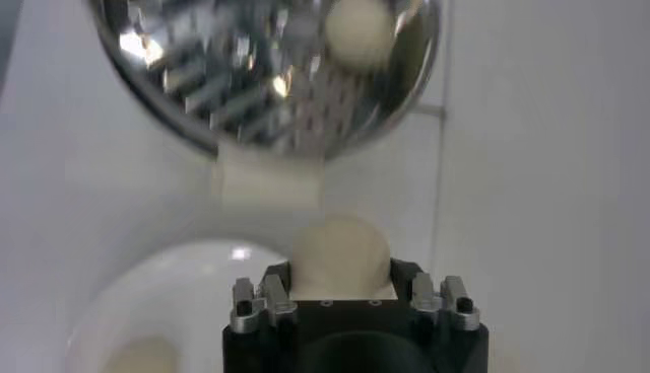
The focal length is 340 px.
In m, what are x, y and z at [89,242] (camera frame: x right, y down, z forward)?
(-0.277, 0.058, 0.385)

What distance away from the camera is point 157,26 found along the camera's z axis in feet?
0.934

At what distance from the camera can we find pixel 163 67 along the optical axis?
0.931ft

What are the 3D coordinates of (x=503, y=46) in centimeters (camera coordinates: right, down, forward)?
(34.3, -28.6, 64.7)

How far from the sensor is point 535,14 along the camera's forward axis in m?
0.685

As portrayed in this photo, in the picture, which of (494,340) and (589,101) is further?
(589,101)

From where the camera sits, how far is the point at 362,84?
36.0 cm

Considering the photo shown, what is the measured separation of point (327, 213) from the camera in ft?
1.633

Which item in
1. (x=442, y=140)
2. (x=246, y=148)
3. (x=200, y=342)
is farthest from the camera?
(x=442, y=140)

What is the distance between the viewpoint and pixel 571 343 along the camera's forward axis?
66.5 centimetres

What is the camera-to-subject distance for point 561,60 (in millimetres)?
704

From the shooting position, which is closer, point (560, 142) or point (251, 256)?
point (251, 256)

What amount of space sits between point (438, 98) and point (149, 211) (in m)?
0.487

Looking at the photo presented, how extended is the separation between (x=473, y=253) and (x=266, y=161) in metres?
0.470

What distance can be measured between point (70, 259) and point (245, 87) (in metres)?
0.285

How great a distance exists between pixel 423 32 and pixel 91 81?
0.382 metres

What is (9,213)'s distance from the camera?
14.18 inches

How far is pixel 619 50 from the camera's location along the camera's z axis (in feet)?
2.525

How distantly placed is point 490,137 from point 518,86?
13.4cm

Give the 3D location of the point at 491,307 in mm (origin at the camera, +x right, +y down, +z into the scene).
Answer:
(295, 208, 600)

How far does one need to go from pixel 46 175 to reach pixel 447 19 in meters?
0.654

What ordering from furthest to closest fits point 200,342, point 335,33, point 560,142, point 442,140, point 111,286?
point 560,142 → point 442,140 → point 200,342 → point 111,286 → point 335,33

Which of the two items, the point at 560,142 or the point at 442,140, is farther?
the point at 560,142
